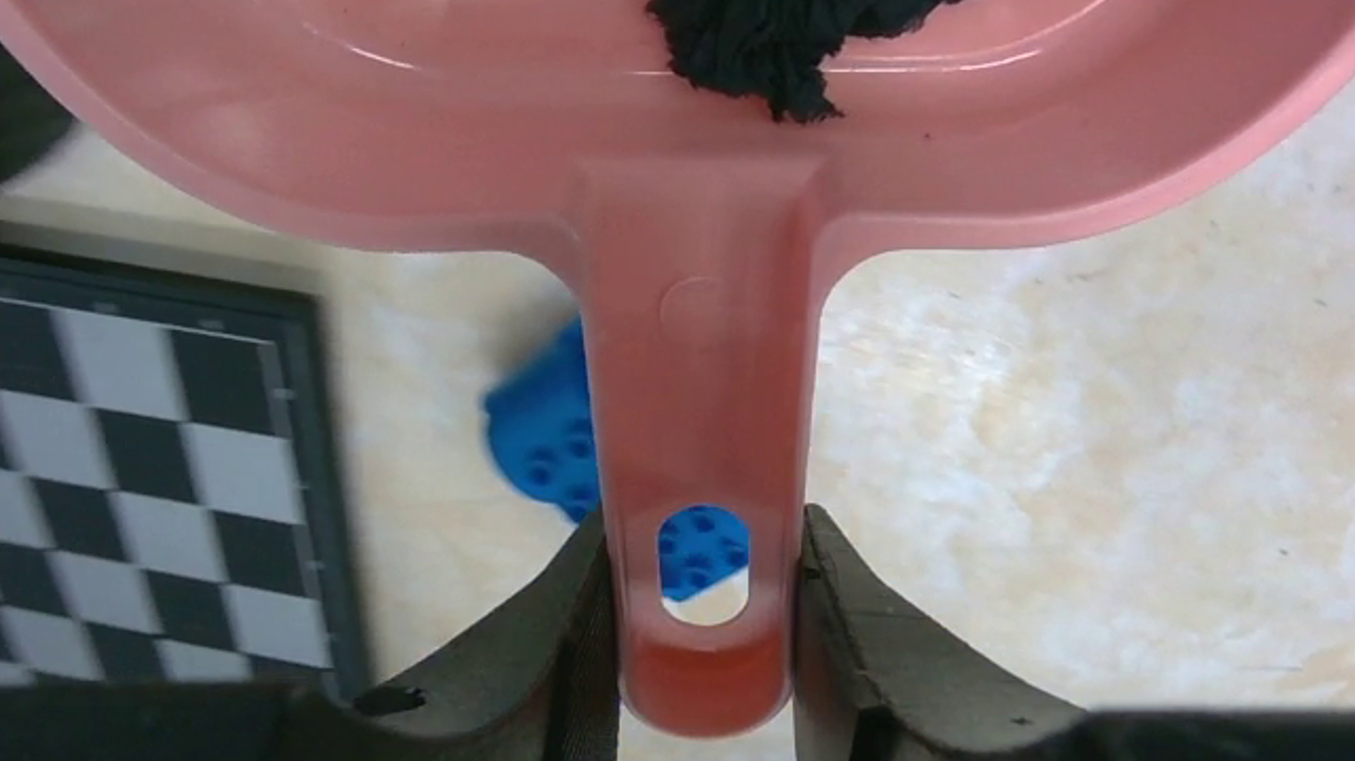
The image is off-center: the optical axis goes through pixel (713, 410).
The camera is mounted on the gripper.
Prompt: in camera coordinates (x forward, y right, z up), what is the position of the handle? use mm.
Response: (108, -2, 15)

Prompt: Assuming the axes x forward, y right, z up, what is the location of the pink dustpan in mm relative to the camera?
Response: (113, -42, 43)

